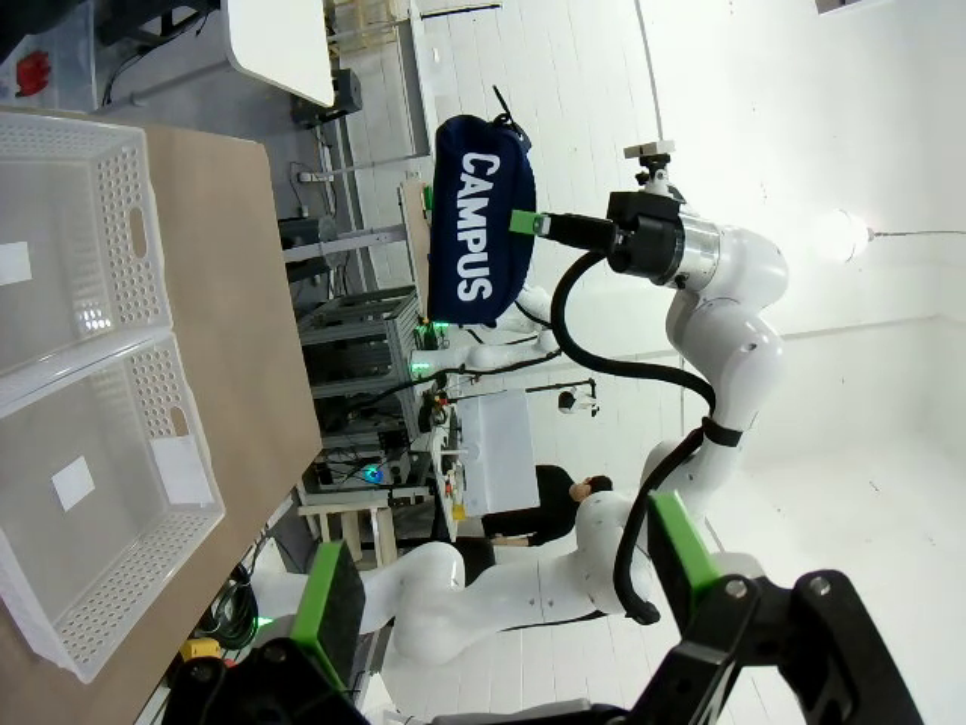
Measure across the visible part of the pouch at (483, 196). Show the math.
Physical span ≈ 20.1 cm
Edges: (478, 325), (487, 121)
Span in pixels = √((487 − 478)² + (325 − 121)²) = 204 px
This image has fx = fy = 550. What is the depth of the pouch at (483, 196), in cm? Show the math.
Distance = focal length × physical span / span in pixels = 550 × 20.1 / 204 = 54.2 cm
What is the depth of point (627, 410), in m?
4.521
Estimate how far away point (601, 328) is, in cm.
449.0
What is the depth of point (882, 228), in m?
3.764
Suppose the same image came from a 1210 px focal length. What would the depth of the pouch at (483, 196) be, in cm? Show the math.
Distance = focal length × physical span / span in pixels = 1210 × 20.1 / 204 = 119.2 cm
